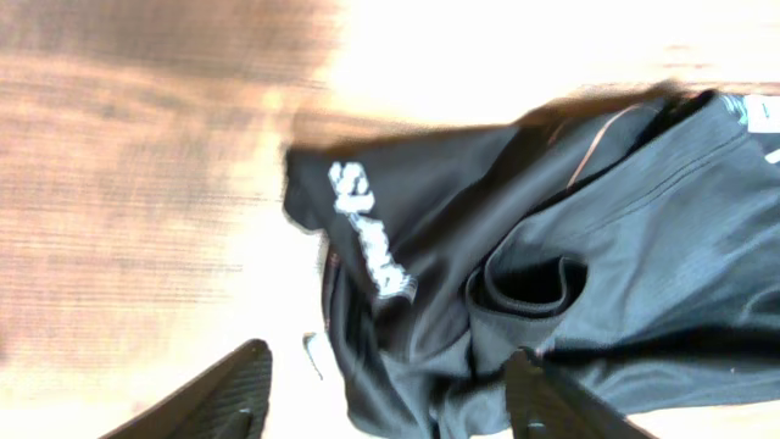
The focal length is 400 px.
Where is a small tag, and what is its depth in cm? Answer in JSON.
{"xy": [757, 101], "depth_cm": 13.6}
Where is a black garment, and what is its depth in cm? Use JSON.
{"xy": [583, 248], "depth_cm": 14.2}
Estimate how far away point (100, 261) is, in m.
0.150
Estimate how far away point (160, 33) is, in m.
0.113
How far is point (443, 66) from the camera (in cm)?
12.5
